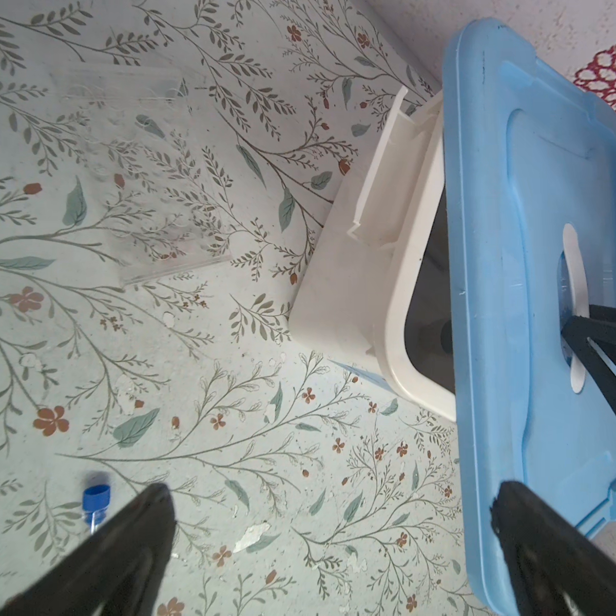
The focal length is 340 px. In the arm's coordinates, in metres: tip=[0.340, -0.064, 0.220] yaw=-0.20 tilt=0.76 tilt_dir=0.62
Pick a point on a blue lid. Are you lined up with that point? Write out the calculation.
Blue lid: at (535, 144)
Where the gripper would land if lowered vertically: (185, 390)
Error right in the picture ≈ 0.179 m
Error up in the picture ≈ 0.159 m
Picture right, in the arm's axes = (cos(yaw), sin(yaw)) = (cos(-0.20), sin(-0.20)) = (0.980, -0.199)
Picture up, in the arm's axes = (-sin(yaw), cos(yaw)) = (0.199, 0.980)
Move = error right × picture right + error up × picture up = 0.179 × (0.980, -0.199) + 0.159 × (0.199, 0.980) = (0.207, 0.120) m
Target = tip + move = (0.340, -0.064) + (0.207, 0.120) = (0.547, 0.056) m
Length of the move = √(0.207² + 0.120²) = 0.239 m
Lined up (within 0.02 m)? 0.239 ≥ 0.02, so no
